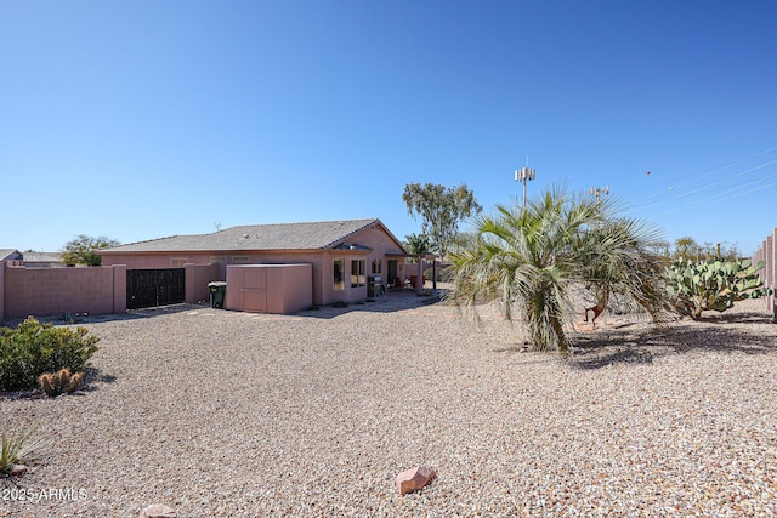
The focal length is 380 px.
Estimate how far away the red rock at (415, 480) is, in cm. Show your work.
Edges: (396, 486), (435, 471)
Physical size ≈ 34.9 cm
Size in pixels = √((435 - 396)² + (486 - 471)²) = 42 px
Distance from the camera = focal length · physical size / size in pixels = 380 · 34.9 / 42 = 315.8 cm
